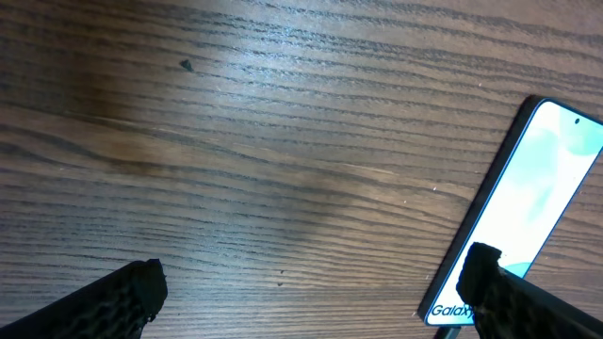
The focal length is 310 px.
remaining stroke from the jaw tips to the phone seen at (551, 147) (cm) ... 9.4
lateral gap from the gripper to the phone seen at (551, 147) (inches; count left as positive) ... -5.7
